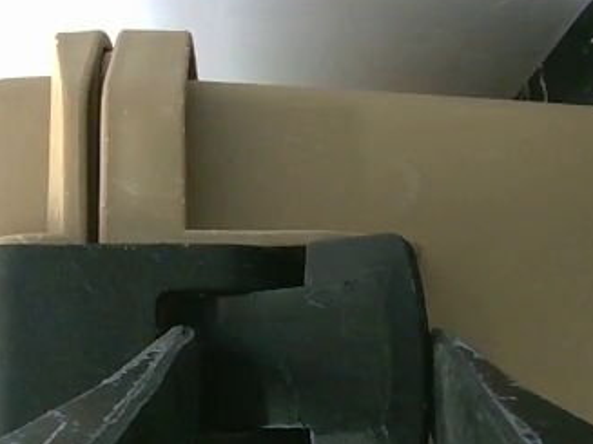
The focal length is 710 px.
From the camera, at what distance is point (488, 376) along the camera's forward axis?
113 millimetres

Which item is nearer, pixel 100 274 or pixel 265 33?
pixel 100 274

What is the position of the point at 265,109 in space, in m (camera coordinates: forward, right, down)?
(0.183, -0.008, -0.028)

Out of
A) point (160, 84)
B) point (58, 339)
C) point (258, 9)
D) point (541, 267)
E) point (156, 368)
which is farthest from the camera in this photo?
point (258, 9)

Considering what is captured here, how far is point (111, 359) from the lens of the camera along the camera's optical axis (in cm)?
14.4

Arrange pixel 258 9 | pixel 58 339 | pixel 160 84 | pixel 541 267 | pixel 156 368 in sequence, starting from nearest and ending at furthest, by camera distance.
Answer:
pixel 156 368 < pixel 58 339 < pixel 160 84 < pixel 541 267 < pixel 258 9

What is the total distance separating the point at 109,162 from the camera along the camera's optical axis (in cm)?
16.0

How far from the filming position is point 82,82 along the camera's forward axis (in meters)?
0.166

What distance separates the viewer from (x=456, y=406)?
0.117 m

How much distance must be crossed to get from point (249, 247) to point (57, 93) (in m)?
0.060

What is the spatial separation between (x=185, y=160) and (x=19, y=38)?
6.89 inches

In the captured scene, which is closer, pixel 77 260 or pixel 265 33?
pixel 77 260

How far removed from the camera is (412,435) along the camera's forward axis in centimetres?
13.7

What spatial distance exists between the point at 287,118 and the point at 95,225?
5.5 cm

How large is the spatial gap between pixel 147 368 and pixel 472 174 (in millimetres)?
109

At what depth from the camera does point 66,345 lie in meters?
0.144

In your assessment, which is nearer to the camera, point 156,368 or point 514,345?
point 156,368

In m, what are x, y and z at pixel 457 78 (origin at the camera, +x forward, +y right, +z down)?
(0.340, 0.077, -0.068)

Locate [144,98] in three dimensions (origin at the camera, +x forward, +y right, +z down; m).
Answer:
(0.165, -0.035, -0.028)

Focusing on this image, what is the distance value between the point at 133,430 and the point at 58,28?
235 mm

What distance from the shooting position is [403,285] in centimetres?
14.5

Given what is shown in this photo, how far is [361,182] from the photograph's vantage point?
0.183 meters

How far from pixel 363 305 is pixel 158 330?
0.042 m
